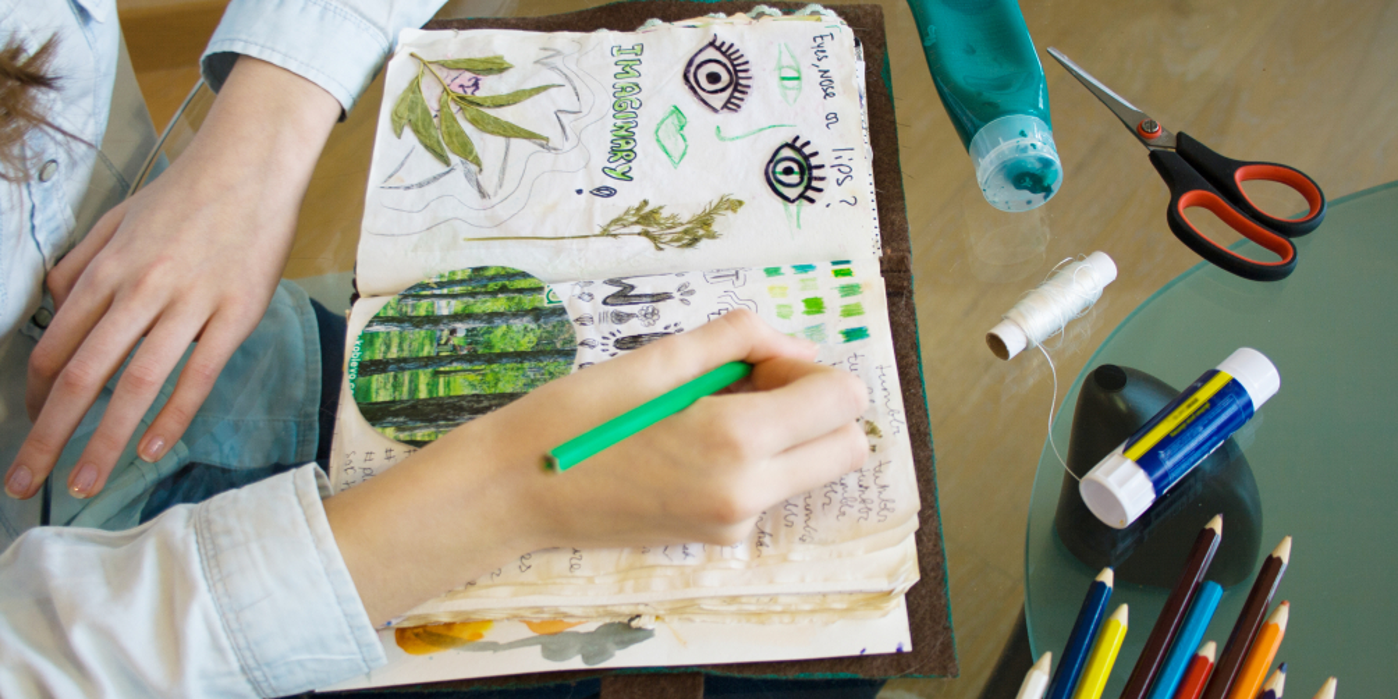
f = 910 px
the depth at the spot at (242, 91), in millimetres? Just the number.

376

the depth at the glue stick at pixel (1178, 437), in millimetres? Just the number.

331

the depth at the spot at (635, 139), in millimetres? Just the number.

374

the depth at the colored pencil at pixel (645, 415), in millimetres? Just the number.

263

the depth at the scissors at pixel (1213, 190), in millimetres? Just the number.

380

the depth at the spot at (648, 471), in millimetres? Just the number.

273

